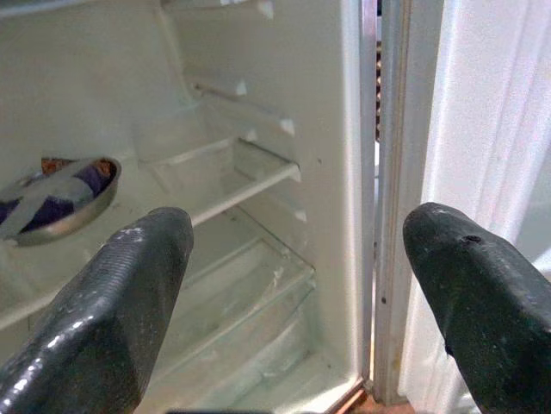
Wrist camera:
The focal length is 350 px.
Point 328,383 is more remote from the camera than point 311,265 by 3 inches.
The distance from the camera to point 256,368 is 22 inches.
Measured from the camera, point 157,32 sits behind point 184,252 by 16 inches.
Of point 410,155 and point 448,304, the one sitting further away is point 410,155.
